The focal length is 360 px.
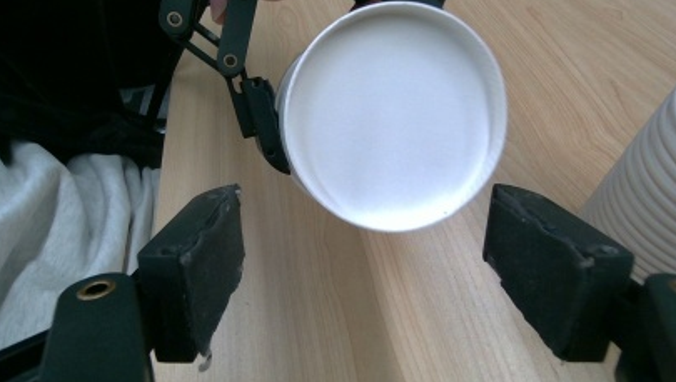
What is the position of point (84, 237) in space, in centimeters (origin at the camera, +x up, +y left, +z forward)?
(-2.9, 15.9, 22.3)

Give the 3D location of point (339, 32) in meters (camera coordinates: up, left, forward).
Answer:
(0.052, -0.001, 0.118)

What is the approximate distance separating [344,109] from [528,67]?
23.4 centimetres

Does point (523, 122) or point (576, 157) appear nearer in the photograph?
point (576, 157)

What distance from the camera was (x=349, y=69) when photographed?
0.401 feet

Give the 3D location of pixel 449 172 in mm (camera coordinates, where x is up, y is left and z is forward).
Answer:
(7, -41, 134)

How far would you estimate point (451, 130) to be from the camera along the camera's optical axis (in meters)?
0.13

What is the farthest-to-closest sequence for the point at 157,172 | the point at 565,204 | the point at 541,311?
1. the point at 157,172
2. the point at 565,204
3. the point at 541,311

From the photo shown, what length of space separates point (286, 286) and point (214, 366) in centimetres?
5.5

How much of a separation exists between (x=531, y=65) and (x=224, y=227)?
295 mm

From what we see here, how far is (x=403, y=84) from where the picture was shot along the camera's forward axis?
12.5 cm

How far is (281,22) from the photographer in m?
0.38

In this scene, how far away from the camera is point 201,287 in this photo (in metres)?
0.07

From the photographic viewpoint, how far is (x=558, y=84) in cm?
27.5

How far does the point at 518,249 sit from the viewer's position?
0.278 ft

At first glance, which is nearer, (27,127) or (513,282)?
(513,282)

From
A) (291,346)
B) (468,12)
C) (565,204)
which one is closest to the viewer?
(291,346)

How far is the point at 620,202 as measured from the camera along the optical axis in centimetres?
14.9

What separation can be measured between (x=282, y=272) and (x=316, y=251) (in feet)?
0.08

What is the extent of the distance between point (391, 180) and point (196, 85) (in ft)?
0.89

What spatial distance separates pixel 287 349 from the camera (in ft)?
0.62

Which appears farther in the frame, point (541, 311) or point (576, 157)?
point (576, 157)
